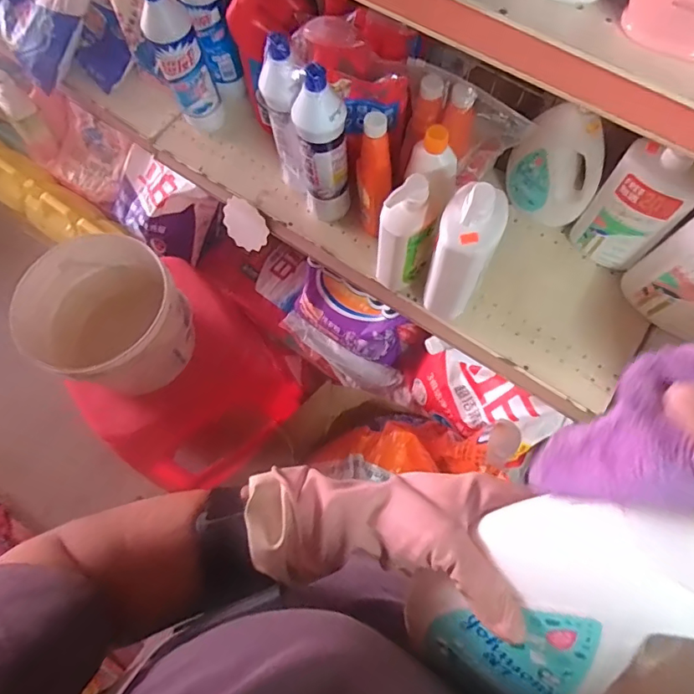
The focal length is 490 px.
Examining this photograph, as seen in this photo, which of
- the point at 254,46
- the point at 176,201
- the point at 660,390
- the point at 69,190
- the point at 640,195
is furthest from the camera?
the point at 69,190

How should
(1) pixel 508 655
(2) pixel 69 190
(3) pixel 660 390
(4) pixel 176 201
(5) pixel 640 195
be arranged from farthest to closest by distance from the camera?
(2) pixel 69 190 > (4) pixel 176 201 > (5) pixel 640 195 > (1) pixel 508 655 > (3) pixel 660 390

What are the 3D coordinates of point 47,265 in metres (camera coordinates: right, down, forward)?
(-0.441, -0.121, 0.728)

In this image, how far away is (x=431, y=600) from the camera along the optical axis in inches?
12.61

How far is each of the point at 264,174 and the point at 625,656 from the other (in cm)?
82.7

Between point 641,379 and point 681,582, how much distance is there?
0.097 m

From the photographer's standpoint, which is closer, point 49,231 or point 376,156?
point 376,156

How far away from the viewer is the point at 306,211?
0.831 meters

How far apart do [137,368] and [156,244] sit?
46.7cm

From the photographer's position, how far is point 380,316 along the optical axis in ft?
3.320

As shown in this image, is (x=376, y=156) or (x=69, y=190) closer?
(x=376, y=156)

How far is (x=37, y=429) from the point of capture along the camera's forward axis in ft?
4.197

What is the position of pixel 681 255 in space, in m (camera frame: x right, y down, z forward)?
(0.429, -0.118, 0.618)

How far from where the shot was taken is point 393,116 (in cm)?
71.8

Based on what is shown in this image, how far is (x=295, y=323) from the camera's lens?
116.4 cm

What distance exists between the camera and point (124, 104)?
882 millimetres

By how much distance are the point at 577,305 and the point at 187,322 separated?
613mm

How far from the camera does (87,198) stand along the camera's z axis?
123.1 cm

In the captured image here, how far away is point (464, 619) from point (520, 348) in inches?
19.87

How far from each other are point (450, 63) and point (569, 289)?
41.7 centimetres

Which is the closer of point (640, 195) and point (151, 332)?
point (640, 195)

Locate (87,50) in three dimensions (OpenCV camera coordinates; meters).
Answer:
(-0.479, -0.548, 0.885)

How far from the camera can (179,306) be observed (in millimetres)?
753
